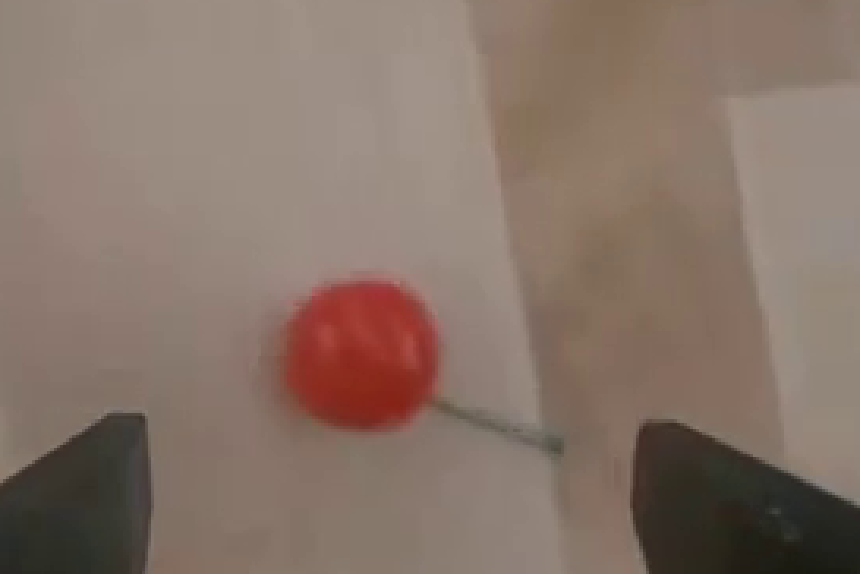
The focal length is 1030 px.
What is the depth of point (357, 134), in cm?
18.6
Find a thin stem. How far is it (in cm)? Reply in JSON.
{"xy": [505, 427], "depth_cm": 18.3}
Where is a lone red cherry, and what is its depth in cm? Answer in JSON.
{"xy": [363, 357], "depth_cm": 17.0}
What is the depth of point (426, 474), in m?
0.18
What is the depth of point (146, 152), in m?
0.18
